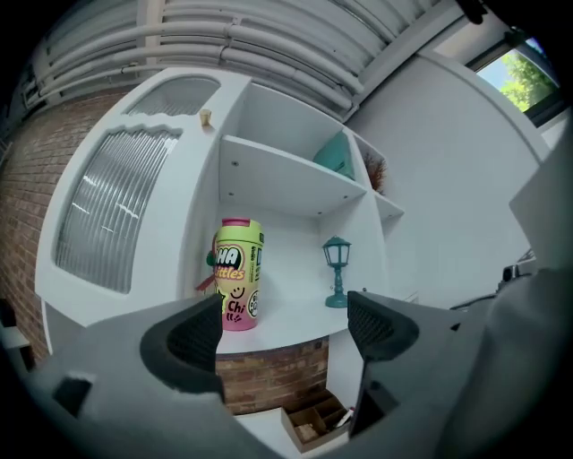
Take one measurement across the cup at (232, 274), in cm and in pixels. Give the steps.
Physical size ~ 7.2 cm
Opposite edges: (214, 273), (260, 276)
Size in pixels = sqrt((260 - 214)**2 + (276 - 273)**2) = 46 px
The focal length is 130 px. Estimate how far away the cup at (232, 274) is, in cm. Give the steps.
Distance = focal length * physical size / size in pixels = 130 * 7.2 / 46 = 20.3 cm
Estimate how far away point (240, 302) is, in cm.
17.8
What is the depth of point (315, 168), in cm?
27.9
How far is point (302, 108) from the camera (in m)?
0.39
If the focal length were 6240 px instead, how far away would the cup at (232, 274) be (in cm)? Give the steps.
Distance = focal length * physical size / size in pixels = 6240 * 7.2 / 46 = 976.7 cm
